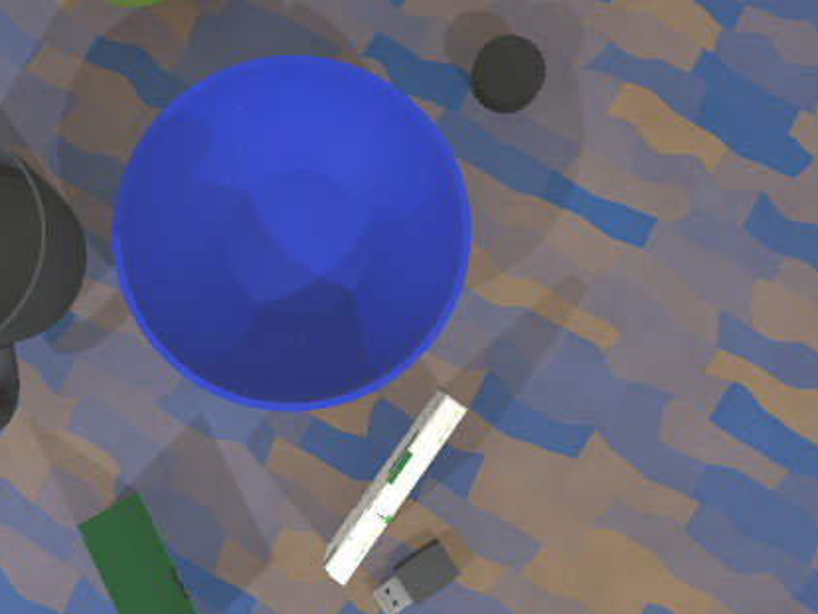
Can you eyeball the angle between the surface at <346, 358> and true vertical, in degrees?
37°.
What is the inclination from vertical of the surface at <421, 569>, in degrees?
89°.
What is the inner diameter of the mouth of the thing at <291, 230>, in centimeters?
12.8 centimeters.
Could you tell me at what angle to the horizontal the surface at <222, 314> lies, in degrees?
48°.
